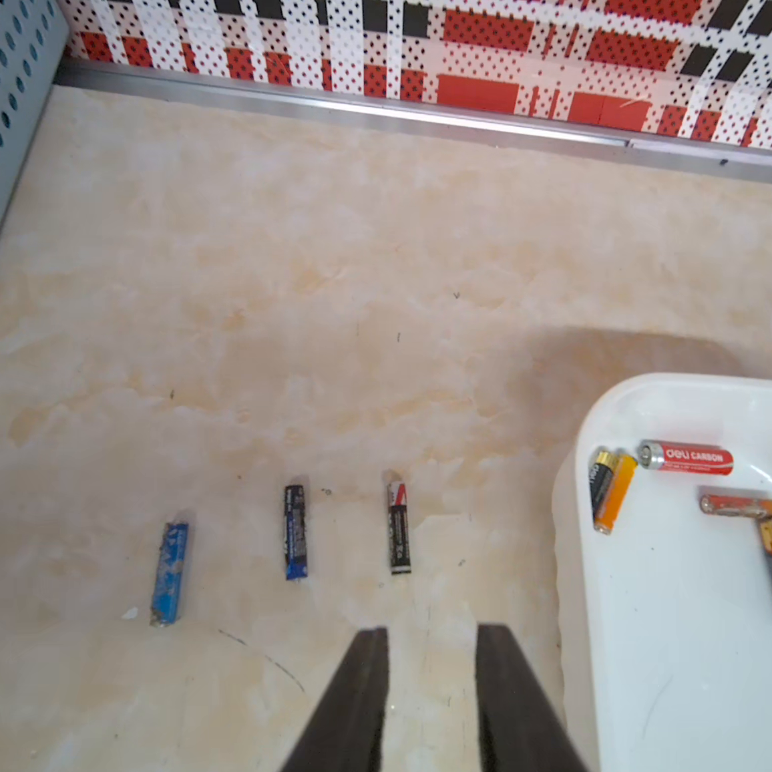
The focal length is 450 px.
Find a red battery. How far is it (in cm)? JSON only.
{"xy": [683, 457], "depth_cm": 24.9}
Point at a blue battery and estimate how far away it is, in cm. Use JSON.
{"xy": [166, 594], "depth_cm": 20.6}
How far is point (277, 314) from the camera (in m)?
0.277
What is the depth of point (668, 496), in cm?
25.4
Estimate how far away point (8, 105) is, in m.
0.281
